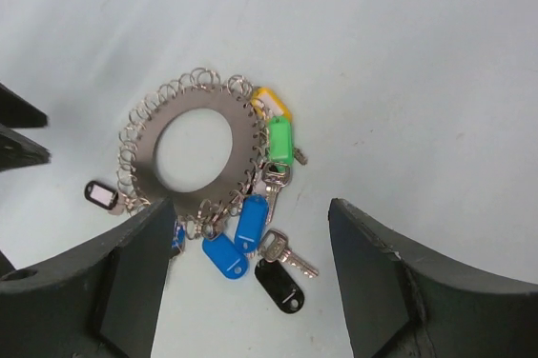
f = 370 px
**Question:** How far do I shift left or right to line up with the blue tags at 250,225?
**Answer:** 0.2 cm to the left

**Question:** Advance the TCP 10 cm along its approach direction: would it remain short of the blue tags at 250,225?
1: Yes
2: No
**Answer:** 2

